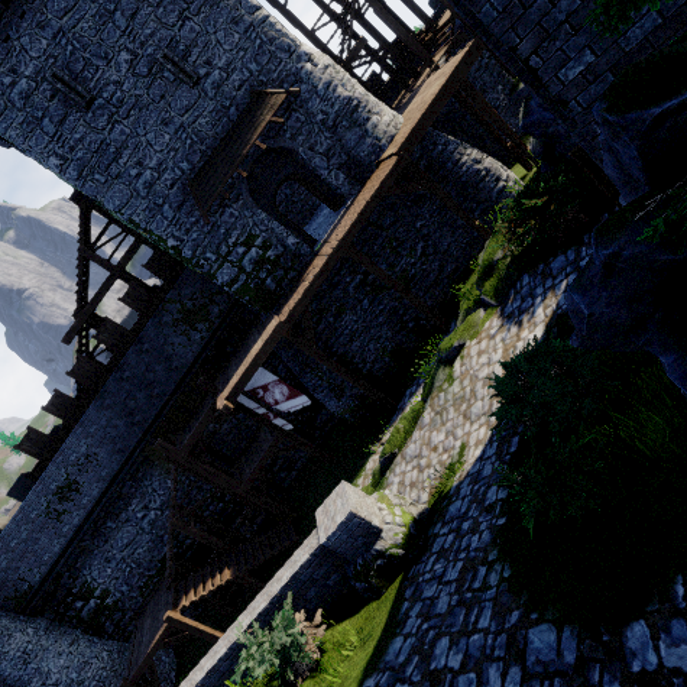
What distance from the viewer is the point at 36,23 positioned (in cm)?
1608

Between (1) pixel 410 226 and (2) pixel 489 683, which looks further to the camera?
(1) pixel 410 226

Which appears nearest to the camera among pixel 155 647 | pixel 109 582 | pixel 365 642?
pixel 365 642

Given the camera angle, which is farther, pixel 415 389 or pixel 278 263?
pixel 278 263

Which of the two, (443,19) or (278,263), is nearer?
(278,263)

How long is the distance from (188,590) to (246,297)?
489 inches

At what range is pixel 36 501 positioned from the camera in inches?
786

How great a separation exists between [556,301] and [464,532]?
18.2ft

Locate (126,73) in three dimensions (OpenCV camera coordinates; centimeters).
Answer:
(-812, -1008, 1708)

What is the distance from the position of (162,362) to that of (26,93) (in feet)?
37.2

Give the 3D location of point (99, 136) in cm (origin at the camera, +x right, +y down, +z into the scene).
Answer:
(-924, -779, 1721)

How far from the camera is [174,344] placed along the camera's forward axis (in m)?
21.1

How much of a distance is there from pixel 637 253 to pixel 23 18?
2125cm

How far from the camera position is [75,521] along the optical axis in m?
20.6

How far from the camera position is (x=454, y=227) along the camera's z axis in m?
20.6

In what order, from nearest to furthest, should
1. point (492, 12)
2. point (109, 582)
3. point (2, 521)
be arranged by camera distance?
point (492, 12)
point (109, 582)
point (2, 521)

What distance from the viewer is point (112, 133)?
1731cm

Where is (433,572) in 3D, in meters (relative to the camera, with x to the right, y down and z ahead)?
(1.54, 3.97, 8.06)

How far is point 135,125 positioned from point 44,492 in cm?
1607

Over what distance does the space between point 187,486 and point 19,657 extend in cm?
916

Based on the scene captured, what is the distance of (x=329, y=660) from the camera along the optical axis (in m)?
7.61

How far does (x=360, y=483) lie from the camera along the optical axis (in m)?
17.7

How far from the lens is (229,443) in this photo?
2285 centimetres
